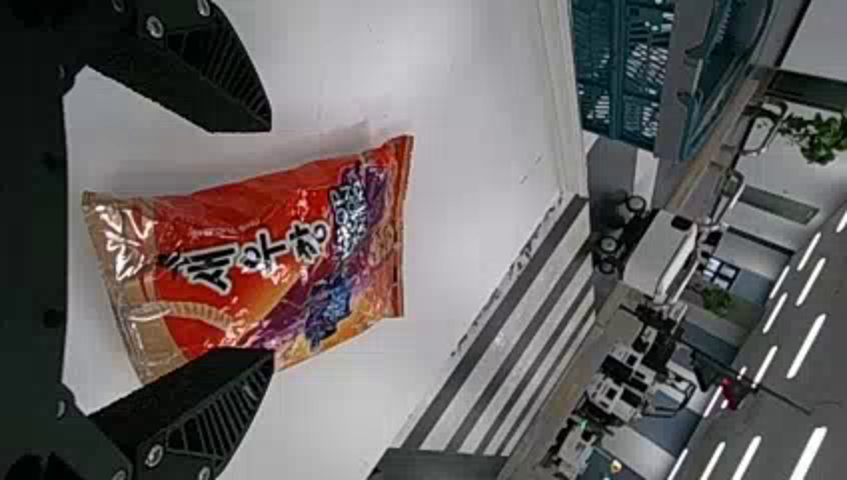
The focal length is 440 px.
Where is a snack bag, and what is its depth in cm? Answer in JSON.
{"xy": [254, 265], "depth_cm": 24.2}
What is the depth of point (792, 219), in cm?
1166.6
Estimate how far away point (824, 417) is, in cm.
504.4
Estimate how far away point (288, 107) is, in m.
0.280
